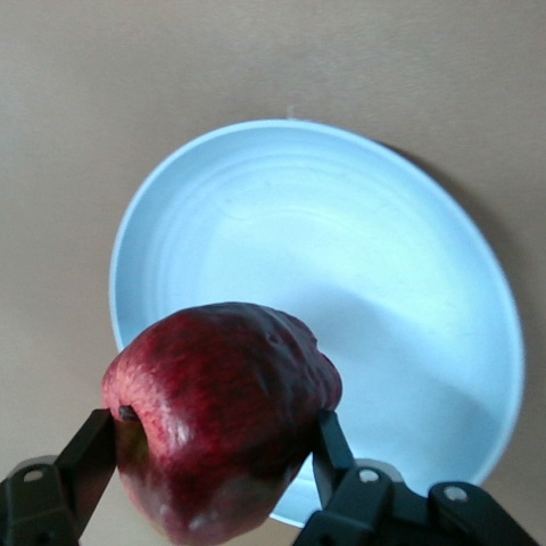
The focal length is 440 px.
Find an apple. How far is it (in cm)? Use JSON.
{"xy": [216, 395], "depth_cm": 12.8}
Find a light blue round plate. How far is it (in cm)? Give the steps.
Location: (302, 218)
Endpoints: (138, 191), (523, 379)
Apparent size = √((523 − 138)² + (379 − 191)²) = 428 px
True size ≈ 18.2 cm
Depth = focal length × true size / apparent size = 440 × 18.2 / 428 = 18.7 cm
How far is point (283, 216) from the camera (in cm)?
20.6
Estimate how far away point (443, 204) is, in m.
0.160
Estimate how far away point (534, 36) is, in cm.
14.9
